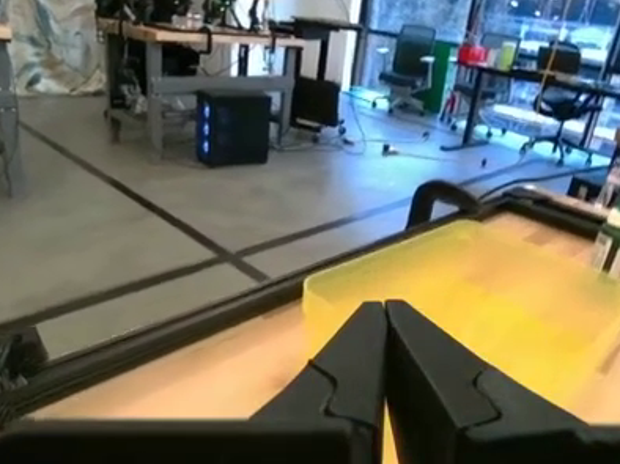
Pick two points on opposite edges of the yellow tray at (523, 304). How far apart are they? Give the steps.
Actual span ≈ 25.5 cm
Edge pixels: (319, 273), (617, 333)
Span in pixels = √((617 - 319)² + (333 - 273)²) = 304 px
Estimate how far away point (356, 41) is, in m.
5.40
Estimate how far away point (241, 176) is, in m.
3.49
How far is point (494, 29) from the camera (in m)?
4.67
